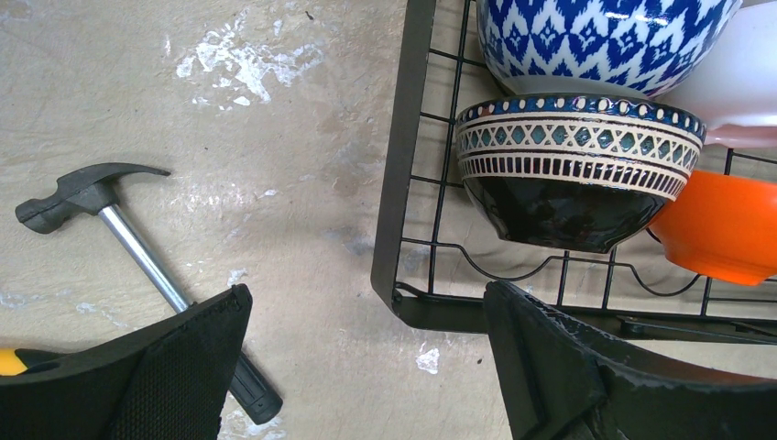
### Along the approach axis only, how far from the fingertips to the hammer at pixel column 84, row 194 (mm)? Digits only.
56

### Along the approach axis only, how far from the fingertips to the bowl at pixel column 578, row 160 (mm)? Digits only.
34

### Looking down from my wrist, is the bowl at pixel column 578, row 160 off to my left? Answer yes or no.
no

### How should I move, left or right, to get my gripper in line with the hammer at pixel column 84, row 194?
left

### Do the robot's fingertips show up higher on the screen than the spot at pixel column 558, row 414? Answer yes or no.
yes

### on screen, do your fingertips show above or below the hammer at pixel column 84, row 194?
below

